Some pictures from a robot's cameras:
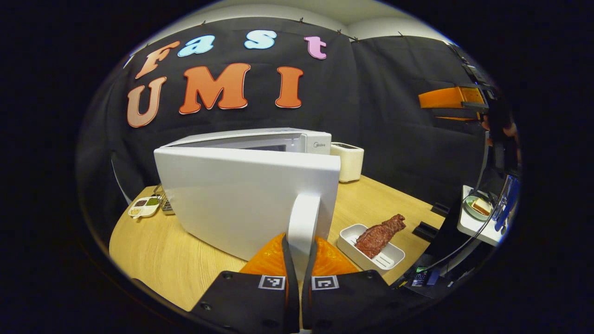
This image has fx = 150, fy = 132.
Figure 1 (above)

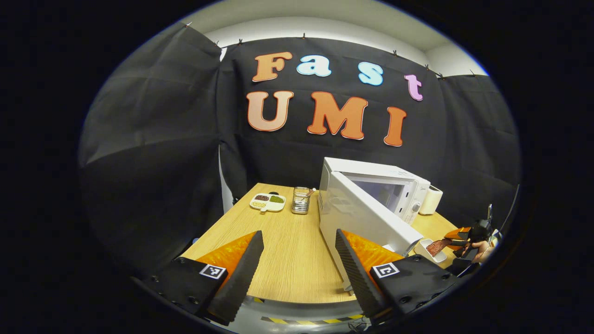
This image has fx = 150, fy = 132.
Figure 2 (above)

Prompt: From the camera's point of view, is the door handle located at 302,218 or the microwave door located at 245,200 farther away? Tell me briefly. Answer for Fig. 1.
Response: Probably the microwave door.

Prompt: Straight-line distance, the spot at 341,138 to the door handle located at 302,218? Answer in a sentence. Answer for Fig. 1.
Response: It's about 996mm.

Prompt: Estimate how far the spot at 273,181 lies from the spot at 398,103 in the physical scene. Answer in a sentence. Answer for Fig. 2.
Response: That's roughly 1148mm.

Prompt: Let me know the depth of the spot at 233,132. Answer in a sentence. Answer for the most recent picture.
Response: The depth is 1039mm.

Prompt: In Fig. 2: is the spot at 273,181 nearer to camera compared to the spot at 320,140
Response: no

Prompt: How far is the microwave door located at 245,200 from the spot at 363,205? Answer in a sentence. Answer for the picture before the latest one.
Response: My estimate is 435mm.

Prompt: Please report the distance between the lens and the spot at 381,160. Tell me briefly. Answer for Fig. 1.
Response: Around 968mm.

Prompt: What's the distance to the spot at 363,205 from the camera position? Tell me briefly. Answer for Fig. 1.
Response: Close to 465mm.

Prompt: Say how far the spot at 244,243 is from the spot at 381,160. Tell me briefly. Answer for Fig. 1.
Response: Best guess: 1070mm.

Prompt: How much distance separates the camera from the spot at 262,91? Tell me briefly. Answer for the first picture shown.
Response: Roughly 687mm.

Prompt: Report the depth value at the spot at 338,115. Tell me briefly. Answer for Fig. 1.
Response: Roughly 944mm.

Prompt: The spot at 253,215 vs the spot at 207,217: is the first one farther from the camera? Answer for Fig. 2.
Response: no

